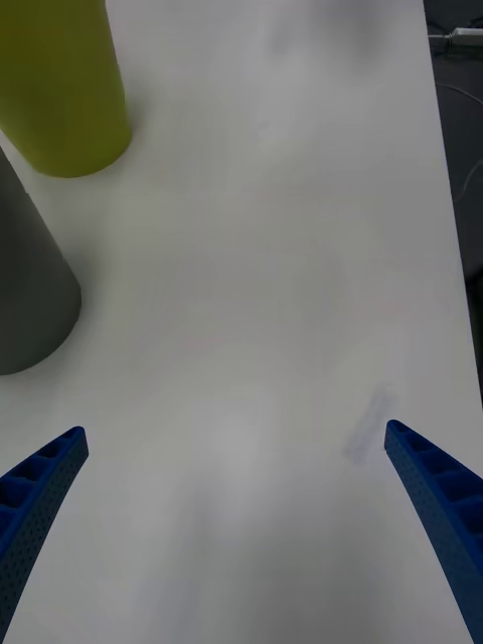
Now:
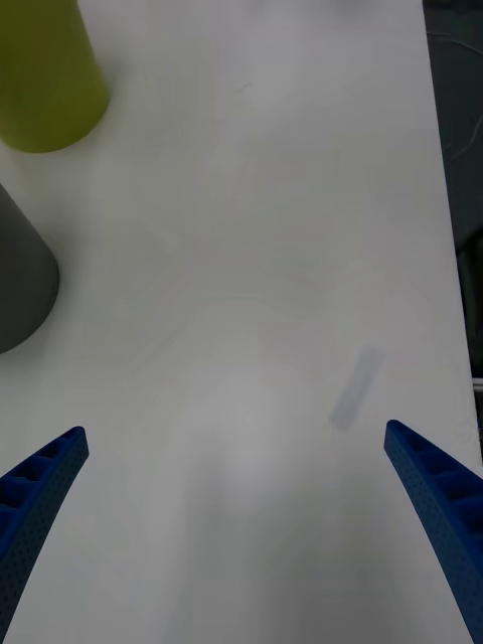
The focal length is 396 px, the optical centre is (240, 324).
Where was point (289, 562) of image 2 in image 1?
[306, 593]
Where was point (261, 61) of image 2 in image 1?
[279, 102]
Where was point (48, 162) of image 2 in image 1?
[73, 189]
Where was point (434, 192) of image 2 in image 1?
[444, 231]
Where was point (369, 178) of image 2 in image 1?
[383, 215]
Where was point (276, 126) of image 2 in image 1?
[293, 163]
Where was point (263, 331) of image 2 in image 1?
[281, 359]
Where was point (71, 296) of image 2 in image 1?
[93, 319]
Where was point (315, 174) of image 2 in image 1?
[331, 210]
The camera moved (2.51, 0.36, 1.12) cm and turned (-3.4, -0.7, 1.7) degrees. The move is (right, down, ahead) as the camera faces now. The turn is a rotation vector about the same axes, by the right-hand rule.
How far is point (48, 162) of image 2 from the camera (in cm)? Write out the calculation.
Same point in image 1: (73, 189)
Lens distortion: small
Corrected for the turn = (73, 189) rotated by (3.4, 0.7, -1.7) degrees = (71, 168)
Disparity in x = 71 - 48 = 23 px
Pixels from centre = 71 - 240 = -169 px
Depth = (focal length · move right - pixels from centre · move ahead) / disparity = (396 · 2.51 - (-169) · 1.12) / 23 = (993.96 - (-189.28)) / 23 = 1183.24 / 23 = 51.4 cm
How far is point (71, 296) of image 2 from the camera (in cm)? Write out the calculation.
Same point in image 1: (93, 319)
Lens distortion: small
Corrected for the turn = (93, 319) rotated by (3.4, 0.7, -1.7) degrees = (98, 300)
Disparity in x = 98 - 71 = 27 px
Pixels from centre = 98 - 240 = -142 px
Depth = (focal length · move right - pixels from centre · move ahead) / disparity = (396 · 2.51 - (-142) · 1.12) / 27 = (993.96 - (-159.04)) / 27 = 1153 / 27 = 42.7 cm
